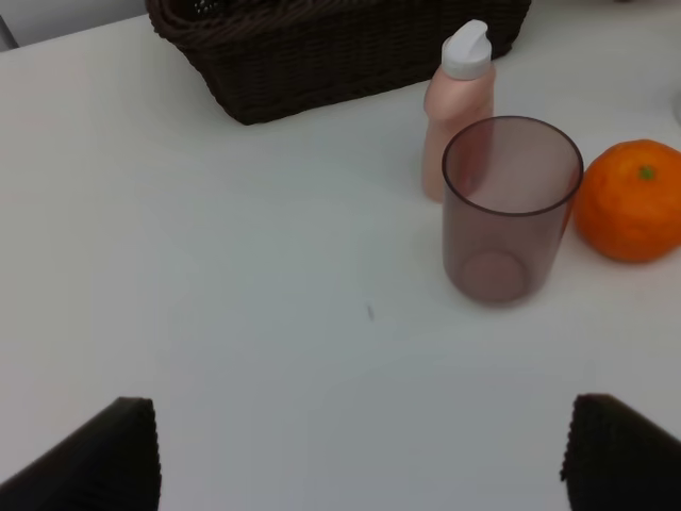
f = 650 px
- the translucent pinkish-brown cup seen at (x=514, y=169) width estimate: 6 cm
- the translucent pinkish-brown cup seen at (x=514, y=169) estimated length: 11 cm
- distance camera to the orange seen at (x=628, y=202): 38 cm
